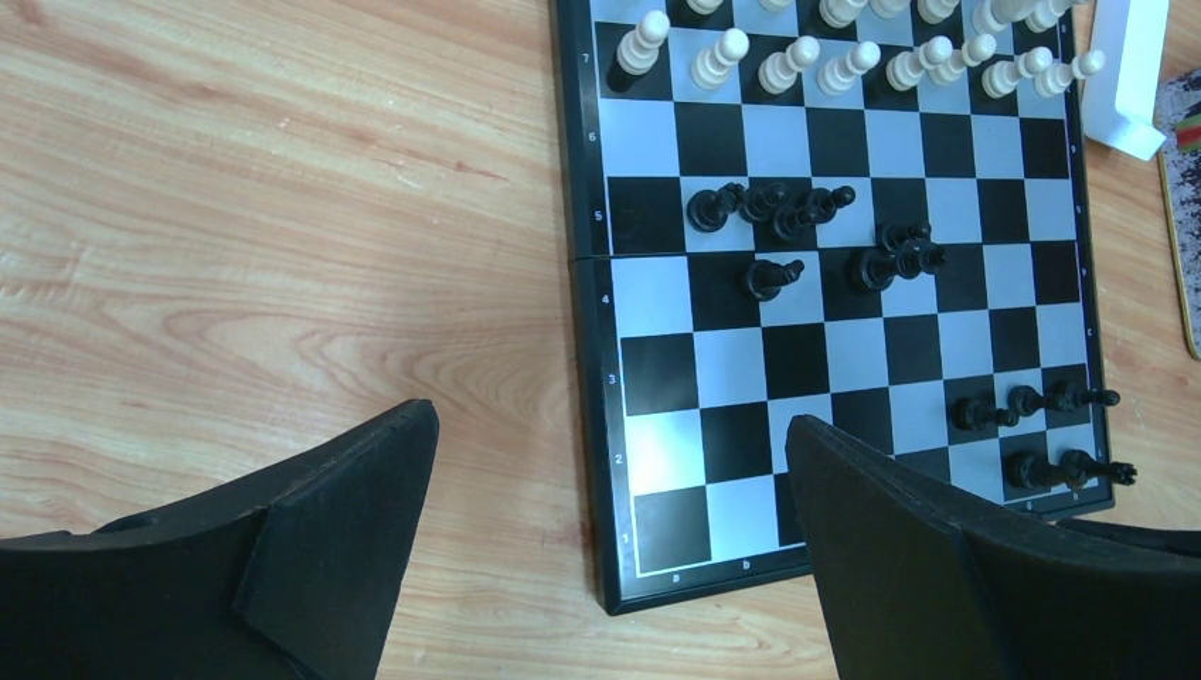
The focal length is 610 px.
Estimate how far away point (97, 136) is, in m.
0.21
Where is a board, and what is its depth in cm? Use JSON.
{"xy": [707, 364], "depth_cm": 25.4}
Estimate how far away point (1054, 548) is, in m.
0.07
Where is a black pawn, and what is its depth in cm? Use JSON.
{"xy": [769, 275], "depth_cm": 24.9}
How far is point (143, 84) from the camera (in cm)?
21.3
